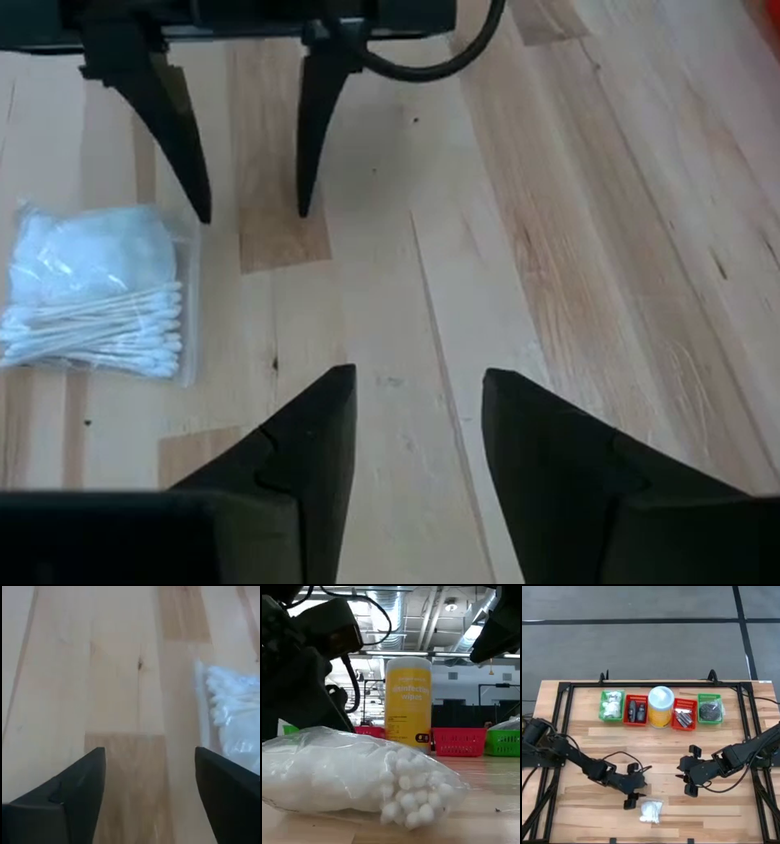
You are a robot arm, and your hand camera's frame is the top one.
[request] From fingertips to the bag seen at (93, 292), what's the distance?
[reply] 7.4 inches
